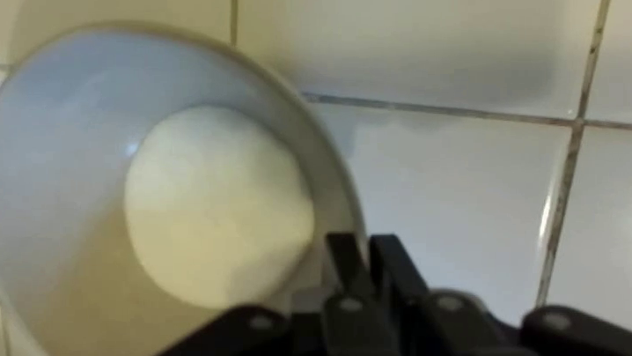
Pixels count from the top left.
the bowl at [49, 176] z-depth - 0.215 m.
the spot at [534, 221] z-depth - 0.220 m.
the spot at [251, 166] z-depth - 0.228 m.
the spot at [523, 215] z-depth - 0.220 m.
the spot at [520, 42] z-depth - 0.205 m.
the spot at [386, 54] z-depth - 0.214 m.
